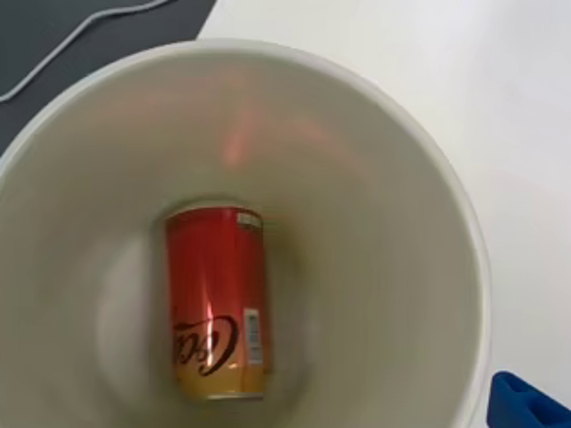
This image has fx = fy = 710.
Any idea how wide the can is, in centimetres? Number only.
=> 6.1
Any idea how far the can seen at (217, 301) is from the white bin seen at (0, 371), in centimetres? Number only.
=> 17.2
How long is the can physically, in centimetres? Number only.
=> 11.8
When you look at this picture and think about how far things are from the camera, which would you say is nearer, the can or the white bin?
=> white bin
